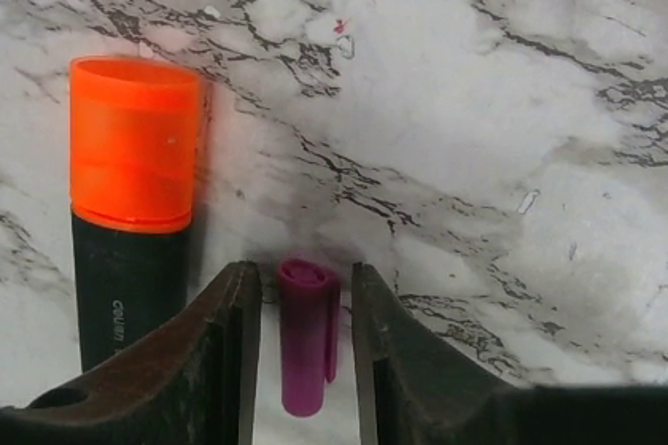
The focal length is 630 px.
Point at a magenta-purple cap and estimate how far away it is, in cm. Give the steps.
Position in the image: (310, 288)
Edge pixels: (280, 337), (337, 337)
Apparent size = 337 - 280 = 57 px
Real size ≈ 1.4 cm
Depth = focal length × real size / apparent size = 630 × 1.4 / 57 = 15.5 cm
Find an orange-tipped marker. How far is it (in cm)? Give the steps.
Position in the image: (137, 108)
Edge pixels: (73, 213), (191, 213)
Apparent size = 191 - 73 = 118 px
Real size ≈ 2.5 cm
Depth = focal length × real size / apparent size = 630 × 2.5 / 118 = 13.3 cm
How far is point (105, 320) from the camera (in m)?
0.148
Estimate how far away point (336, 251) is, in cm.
15.0
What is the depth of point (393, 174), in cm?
14.0
